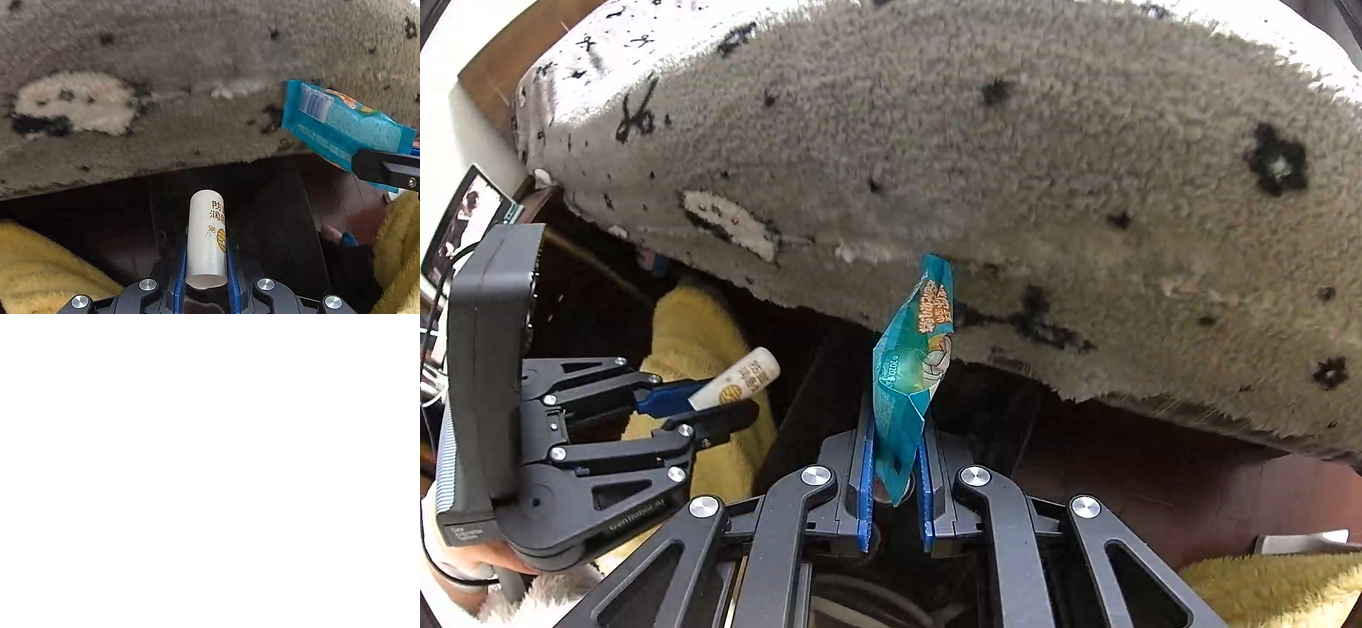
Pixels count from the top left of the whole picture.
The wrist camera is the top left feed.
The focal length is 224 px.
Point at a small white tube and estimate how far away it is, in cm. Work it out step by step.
Position in the image: (206, 237)
Edge pixels: (187, 240), (225, 239)
Apparent span = √((225 − 187)² + (240 − 239)²) = 38 px
Actual span ≈ 1.9 cm
Distance from the camera = focal length × actual span ÷ apparent span = 224 × 1.9 ÷ 38 = 11.2 cm
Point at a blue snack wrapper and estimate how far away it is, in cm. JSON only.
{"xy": [340, 123], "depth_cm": 10.8}
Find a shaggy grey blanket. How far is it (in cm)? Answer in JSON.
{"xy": [170, 62], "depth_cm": 11.3}
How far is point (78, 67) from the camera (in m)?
0.097
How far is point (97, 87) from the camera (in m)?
0.113
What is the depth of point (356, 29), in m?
0.103
